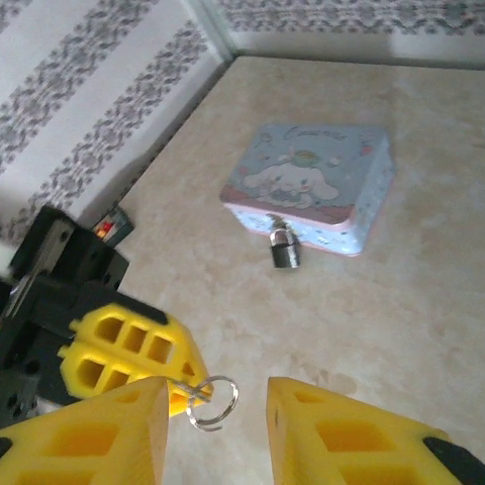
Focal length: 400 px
> Between the tiny dark padlock and the pale blue cartoon tin near (319, 179), which one has the shorter length in reality?
A. the tiny dark padlock B. the pale blue cartoon tin
A
> Which horizontal direction should the pale blue cartoon tin near (319, 179) be moved so that it is in the centre of the image, not off to one side?
A. left B. right
A
